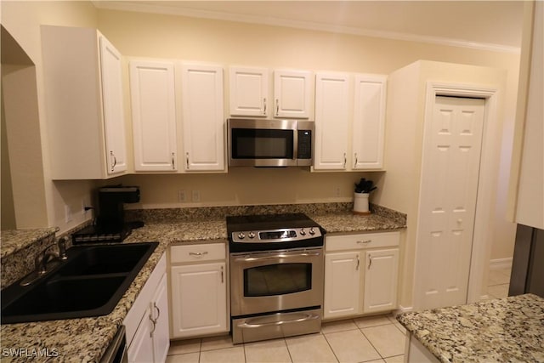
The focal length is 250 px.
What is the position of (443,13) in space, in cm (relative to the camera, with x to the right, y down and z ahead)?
(158, -156, 230)

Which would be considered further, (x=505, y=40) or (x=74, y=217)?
(x=505, y=40)

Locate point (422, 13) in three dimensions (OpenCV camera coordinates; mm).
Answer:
(1389, -1558, 2305)

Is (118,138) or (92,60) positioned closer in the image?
(92,60)

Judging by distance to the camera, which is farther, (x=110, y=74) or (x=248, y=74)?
(x=248, y=74)

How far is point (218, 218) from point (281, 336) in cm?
119

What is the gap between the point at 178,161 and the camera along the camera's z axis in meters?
2.13

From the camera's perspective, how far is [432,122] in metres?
2.15

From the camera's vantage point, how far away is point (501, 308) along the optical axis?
100cm

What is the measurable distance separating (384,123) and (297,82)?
0.95 meters

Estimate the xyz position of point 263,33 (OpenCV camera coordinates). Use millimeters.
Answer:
(-80, -1457, 2453)

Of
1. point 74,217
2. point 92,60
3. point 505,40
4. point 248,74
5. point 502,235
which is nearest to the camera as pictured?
point 92,60

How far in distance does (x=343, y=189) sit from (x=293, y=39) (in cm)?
166

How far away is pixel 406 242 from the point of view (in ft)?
7.43

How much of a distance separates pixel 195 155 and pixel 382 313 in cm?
233

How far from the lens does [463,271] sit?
2438 millimetres

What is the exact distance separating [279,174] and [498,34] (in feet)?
9.11

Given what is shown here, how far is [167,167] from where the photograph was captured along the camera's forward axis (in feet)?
6.93

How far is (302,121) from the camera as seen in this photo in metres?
2.19

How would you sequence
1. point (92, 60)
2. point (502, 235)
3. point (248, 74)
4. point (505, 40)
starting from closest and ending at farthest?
1. point (92, 60)
2. point (248, 74)
3. point (505, 40)
4. point (502, 235)

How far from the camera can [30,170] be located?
1.44 metres

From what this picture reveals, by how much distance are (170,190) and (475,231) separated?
117 inches

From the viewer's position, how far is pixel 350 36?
8.61ft
